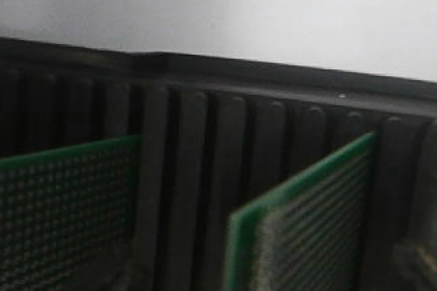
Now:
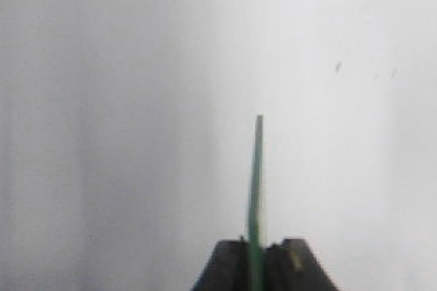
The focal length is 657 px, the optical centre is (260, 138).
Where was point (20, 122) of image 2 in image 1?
out of view
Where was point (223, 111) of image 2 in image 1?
out of view
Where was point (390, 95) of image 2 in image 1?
out of view
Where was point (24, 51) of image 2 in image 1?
out of view
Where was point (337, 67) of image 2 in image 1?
out of view
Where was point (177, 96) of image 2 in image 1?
out of view
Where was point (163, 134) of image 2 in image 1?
out of view
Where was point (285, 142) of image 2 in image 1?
out of view
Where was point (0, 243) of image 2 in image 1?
out of view
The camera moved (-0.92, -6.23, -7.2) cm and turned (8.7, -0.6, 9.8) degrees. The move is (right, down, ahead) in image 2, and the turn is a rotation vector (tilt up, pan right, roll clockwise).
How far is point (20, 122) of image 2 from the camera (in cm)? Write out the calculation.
Match in image 1: out of view, so can't triangulate
Depth ~ 27.5 cm
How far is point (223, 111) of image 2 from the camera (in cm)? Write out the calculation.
Match in image 1: out of view, so can't triangulate
Depth ~ 26.9 cm
